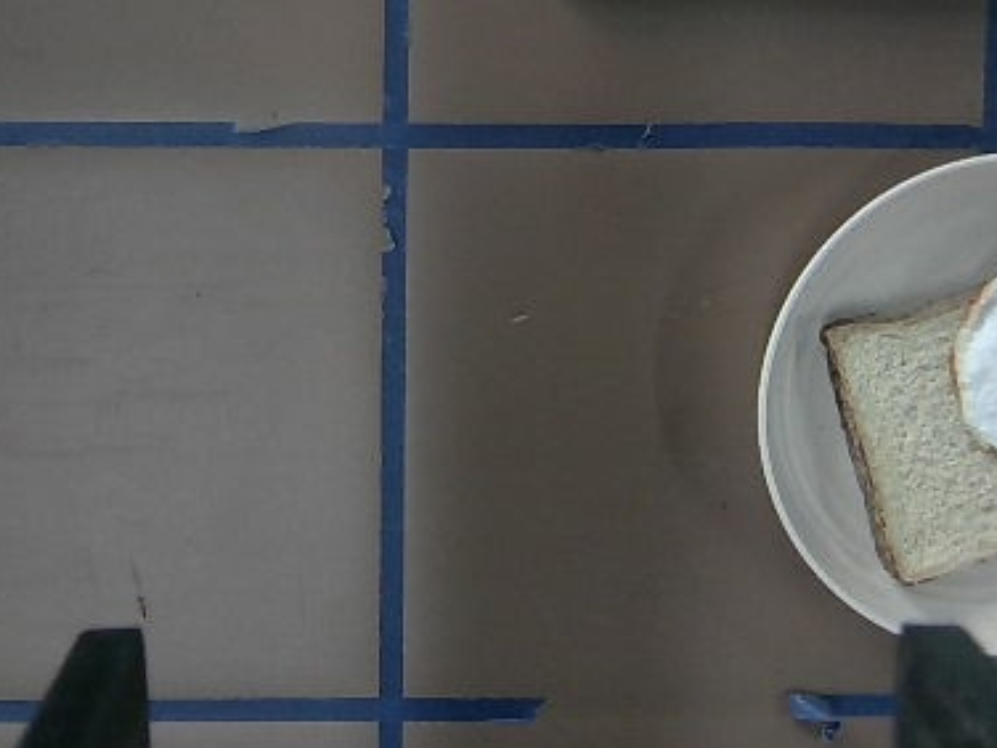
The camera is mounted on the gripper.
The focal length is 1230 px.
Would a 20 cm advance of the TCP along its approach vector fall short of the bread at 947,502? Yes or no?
yes

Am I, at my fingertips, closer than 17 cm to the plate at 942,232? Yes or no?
no

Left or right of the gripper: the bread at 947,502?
right

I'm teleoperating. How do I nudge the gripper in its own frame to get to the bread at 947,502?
right by 19.6 cm, down by 9.2 cm, forward by 32.0 cm

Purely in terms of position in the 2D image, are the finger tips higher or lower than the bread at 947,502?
lower

